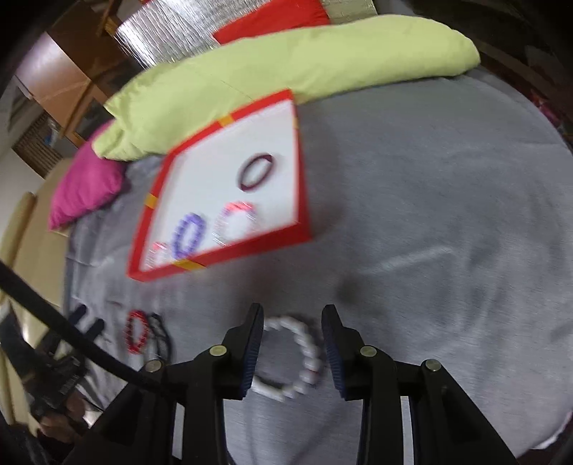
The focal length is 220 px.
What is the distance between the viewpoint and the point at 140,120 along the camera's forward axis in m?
0.32

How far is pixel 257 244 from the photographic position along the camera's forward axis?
18.2 cm

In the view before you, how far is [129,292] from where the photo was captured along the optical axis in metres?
0.28

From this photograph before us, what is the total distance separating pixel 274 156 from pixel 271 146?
0.02m

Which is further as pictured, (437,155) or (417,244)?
(437,155)

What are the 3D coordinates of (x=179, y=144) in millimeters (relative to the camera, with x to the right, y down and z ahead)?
(-216, -210, 353)

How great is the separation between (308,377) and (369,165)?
0.635ft

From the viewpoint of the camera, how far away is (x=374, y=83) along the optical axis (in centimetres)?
24.4

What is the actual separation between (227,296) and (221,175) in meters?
0.17

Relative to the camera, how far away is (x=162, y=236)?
286 mm

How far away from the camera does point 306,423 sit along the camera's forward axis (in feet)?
0.41

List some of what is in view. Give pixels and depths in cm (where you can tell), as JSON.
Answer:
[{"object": "box", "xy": [229, 256], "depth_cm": 19.9}, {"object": "white bead bracelet", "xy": [297, 357]}]

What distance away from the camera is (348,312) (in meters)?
0.15

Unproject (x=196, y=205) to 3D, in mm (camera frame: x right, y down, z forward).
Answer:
(-127, -63, 274)

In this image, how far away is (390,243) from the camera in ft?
0.51

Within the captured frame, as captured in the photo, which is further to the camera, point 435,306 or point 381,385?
point 435,306

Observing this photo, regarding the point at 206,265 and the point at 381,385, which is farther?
the point at 206,265

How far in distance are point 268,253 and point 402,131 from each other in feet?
0.66
